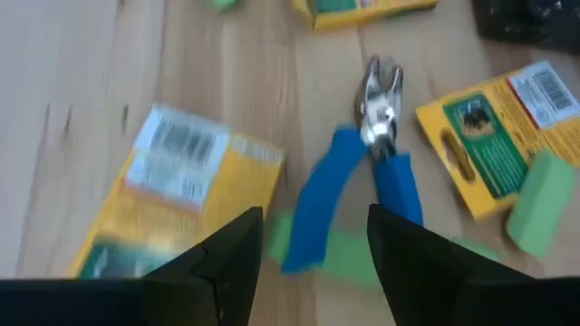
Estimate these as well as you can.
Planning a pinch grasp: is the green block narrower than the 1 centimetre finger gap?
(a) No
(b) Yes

(a)

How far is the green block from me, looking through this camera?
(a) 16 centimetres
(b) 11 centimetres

(a)

